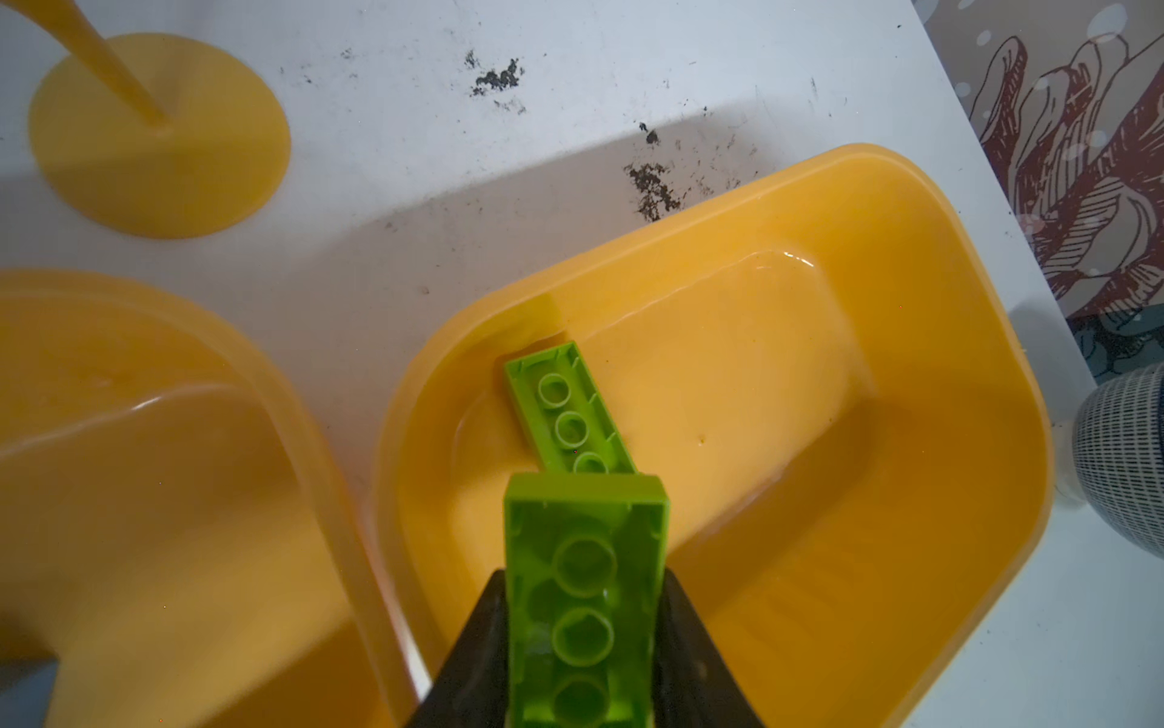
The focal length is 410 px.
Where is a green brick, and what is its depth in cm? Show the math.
Location: (584, 524)
Edges: (507, 600), (658, 600)
Span in the image = 658 - 507 = 151 px
Actual span ≈ 2.9 cm
Depth = focal length · actual span / span in the image = 410 · 2.9 / 151 = 7.9 cm
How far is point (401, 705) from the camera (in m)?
0.089
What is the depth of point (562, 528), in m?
0.077
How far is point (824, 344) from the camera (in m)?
0.223
